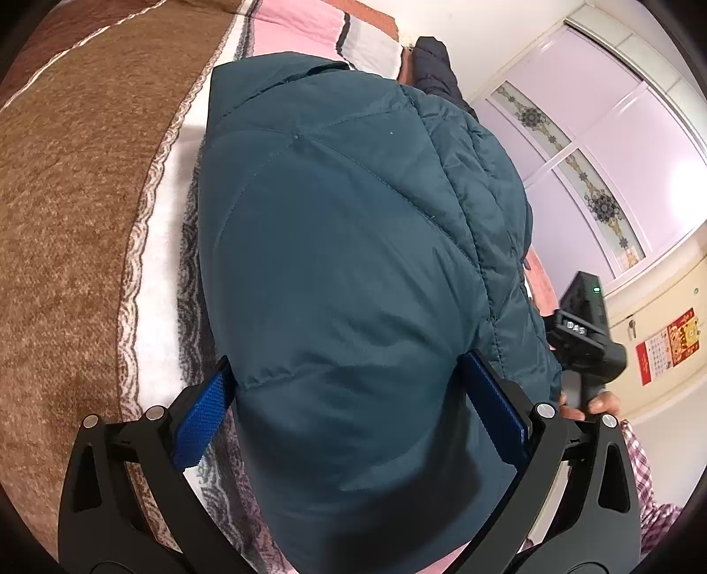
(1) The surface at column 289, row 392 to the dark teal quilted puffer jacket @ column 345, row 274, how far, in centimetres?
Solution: 4.5 cm
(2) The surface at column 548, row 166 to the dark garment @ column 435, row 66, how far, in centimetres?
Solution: 106.2 cm
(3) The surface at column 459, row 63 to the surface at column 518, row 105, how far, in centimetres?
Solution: 54.6 cm
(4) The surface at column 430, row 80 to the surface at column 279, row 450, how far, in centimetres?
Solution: 128.5 cm
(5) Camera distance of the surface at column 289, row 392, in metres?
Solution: 0.085 m
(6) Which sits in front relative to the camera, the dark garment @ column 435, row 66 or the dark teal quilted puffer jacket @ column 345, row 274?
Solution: The dark teal quilted puffer jacket
